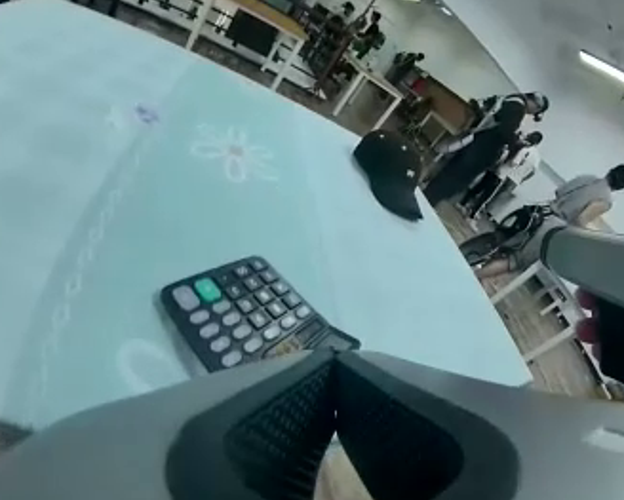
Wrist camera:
shallower of the calculator at (248, 310) and pixel (326, 191) = the calculator at (248, 310)
shallower of pixel (276, 21) and pixel (202, 166) = pixel (202, 166)
shallower of pixel (257, 90) and pixel (229, 177) = pixel (229, 177)
pixel (257, 63) range from camera = 3204 millimetres
